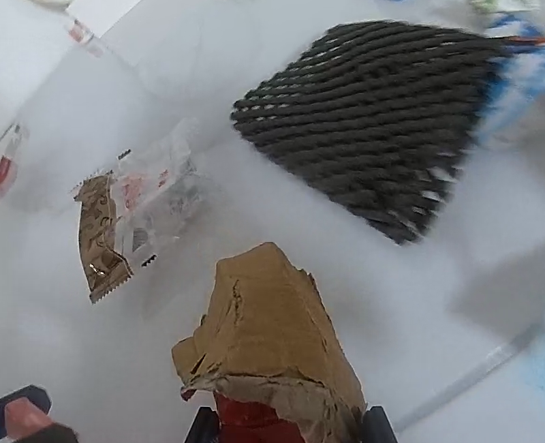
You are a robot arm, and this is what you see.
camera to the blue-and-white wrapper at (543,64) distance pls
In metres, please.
Roughly 0.140 metres from the viewpoint.
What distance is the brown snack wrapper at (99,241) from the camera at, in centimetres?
It's 23.3 centimetres away.
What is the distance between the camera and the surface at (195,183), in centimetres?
It's 26.2 centimetres away.
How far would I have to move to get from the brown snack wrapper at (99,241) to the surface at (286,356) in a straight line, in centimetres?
Around 17.6 centimetres, point to point.
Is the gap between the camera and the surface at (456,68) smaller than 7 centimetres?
No.
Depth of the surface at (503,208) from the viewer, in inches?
6.2 inches from the camera.
